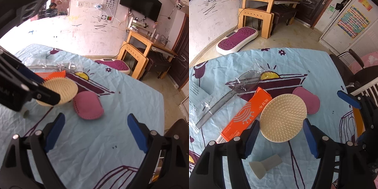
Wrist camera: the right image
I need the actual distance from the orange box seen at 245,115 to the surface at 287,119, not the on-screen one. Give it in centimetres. 5.9 centimeters
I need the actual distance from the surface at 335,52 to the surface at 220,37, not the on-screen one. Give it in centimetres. 234.7 centimeters
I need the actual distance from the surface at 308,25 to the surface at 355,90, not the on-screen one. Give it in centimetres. 240.5 centimeters
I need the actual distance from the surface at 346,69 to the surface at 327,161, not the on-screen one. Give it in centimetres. 114.7 centimeters
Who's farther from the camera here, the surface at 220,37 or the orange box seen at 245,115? The surface at 220,37
